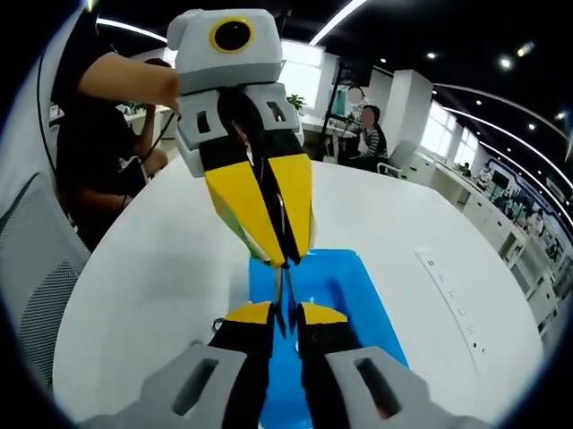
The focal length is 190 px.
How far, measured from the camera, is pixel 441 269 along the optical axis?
282 millimetres

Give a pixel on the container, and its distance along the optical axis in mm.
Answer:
[349,286], 204 mm

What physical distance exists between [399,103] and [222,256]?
4.404 meters

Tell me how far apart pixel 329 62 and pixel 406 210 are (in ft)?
14.155

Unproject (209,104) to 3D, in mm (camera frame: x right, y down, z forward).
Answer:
(-52, -75, 100)

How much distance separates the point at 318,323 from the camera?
0.082 metres

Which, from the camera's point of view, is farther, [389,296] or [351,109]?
[351,109]

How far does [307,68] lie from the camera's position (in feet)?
10.250

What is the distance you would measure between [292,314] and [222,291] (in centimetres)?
12.7

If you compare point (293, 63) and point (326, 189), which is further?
point (293, 63)

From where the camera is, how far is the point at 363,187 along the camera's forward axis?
0.536 m

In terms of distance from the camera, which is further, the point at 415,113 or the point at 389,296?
the point at 415,113

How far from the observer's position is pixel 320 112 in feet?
12.121

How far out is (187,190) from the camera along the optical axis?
13.86 inches

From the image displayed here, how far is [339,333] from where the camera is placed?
72mm

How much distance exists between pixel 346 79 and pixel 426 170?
1.976 meters

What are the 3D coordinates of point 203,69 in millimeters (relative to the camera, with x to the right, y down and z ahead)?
(-56, -99, 87)

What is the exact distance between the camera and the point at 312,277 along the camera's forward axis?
220mm
